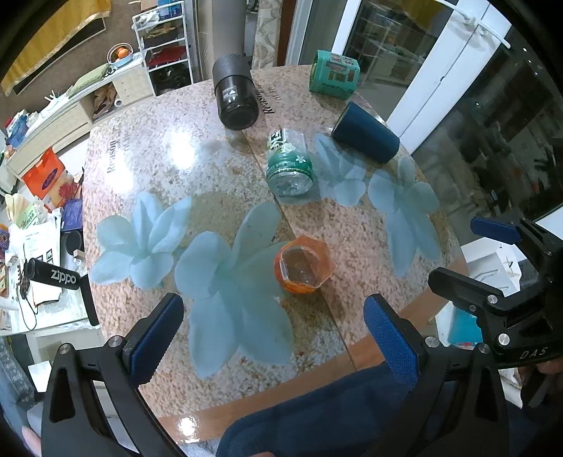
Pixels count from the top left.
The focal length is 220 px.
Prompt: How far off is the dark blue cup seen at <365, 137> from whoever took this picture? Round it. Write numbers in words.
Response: thirty-two centimetres

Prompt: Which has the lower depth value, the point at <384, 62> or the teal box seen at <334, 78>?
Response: the teal box seen at <334, 78>

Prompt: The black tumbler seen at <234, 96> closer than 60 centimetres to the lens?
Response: yes

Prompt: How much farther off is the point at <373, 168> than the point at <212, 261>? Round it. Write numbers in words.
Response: eight centimetres

